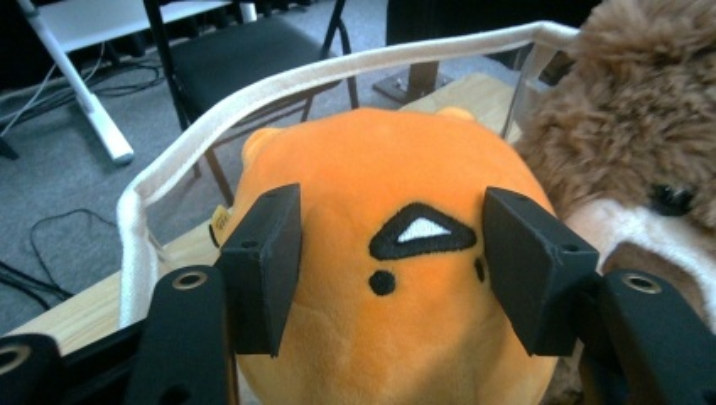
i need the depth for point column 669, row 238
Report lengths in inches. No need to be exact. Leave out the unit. 4
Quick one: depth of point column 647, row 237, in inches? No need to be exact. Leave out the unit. 4
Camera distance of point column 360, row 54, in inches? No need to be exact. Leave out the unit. 7
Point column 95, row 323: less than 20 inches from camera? Yes
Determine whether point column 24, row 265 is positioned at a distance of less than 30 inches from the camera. No
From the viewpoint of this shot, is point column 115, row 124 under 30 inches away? No
